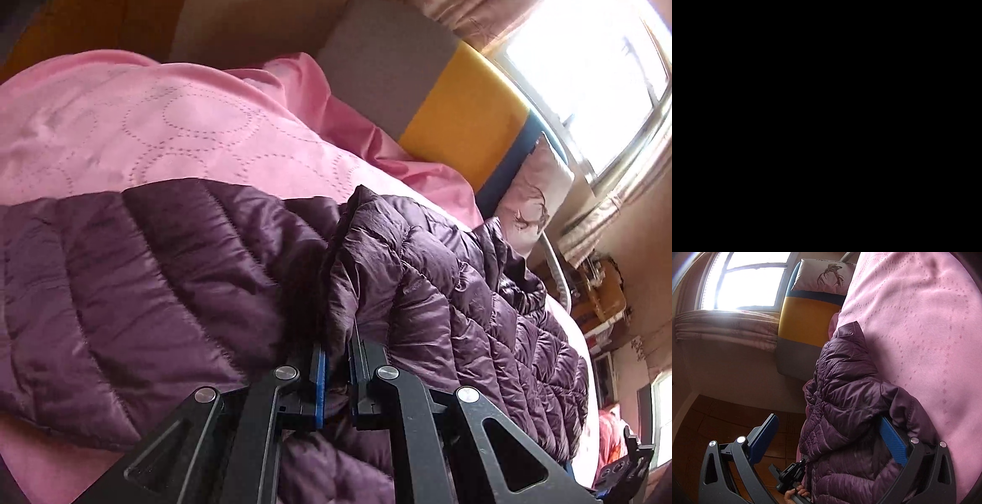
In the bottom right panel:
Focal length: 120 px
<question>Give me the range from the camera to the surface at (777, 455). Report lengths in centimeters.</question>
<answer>114.6</answer>
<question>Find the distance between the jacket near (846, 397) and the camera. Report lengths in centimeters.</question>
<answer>13.4</answer>
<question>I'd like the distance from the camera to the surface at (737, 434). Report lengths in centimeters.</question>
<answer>113.3</answer>
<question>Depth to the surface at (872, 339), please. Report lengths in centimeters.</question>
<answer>18.9</answer>
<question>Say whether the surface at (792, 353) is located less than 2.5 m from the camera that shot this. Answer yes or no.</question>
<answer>yes</answer>
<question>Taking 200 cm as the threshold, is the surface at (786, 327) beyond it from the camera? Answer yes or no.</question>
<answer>no</answer>
